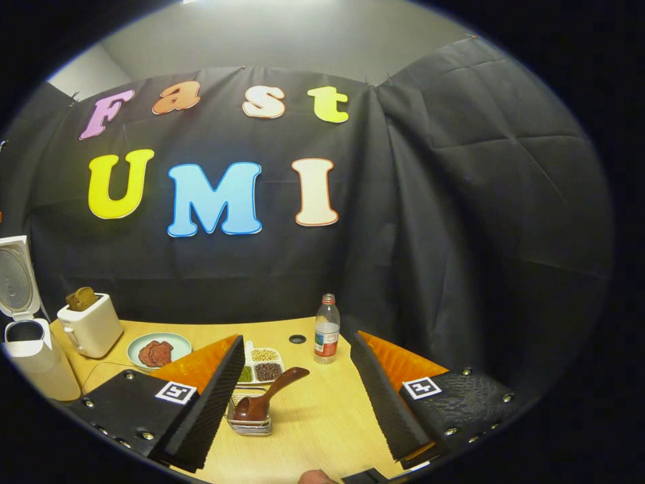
Question: distance camera the spot at pixel (359, 221)
Answer: 879 millimetres.

Question: distance camera the spot at pixel (392, 206)
Answer: 852 millimetres.

Question: distance camera the spot at pixel (232, 297)
Answer: 729 millimetres.

